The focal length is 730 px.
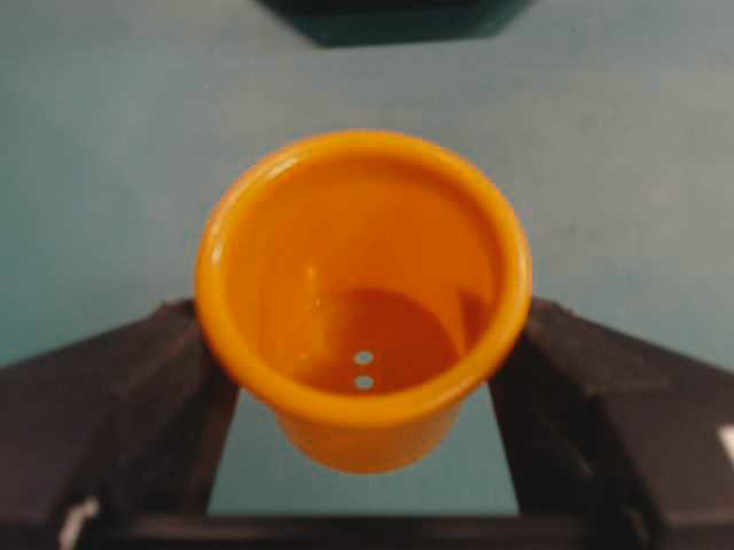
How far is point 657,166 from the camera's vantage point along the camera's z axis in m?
0.26

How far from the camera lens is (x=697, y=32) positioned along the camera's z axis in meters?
0.30

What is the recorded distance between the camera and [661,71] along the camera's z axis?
290mm

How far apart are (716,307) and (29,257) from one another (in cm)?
23.5

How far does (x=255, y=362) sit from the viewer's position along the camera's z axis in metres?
0.11

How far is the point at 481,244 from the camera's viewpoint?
0.420ft

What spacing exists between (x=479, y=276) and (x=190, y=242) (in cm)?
15.2

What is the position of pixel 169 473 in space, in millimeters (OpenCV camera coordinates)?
(-26, 29, 103)

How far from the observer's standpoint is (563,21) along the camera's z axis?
31.0cm

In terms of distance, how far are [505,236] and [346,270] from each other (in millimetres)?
44

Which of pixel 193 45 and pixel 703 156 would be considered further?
pixel 193 45

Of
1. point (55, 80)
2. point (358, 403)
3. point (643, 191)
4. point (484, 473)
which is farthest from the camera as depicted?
point (55, 80)

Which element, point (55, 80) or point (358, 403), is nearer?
point (358, 403)

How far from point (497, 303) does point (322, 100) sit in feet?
0.64

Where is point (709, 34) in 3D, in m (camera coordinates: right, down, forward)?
(0.146, -0.097, 0.299)

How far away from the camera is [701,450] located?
7.2 cm

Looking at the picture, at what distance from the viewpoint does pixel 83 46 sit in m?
0.32

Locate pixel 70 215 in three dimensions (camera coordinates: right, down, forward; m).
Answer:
(-0.105, -0.020, 0.271)

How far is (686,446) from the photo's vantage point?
0.07 metres

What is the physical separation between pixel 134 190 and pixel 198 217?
0.03 metres

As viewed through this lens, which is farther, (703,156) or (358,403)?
(703,156)

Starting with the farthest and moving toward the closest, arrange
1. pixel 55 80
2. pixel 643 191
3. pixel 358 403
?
pixel 55 80 > pixel 643 191 > pixel 358 403

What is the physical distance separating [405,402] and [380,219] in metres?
0.05
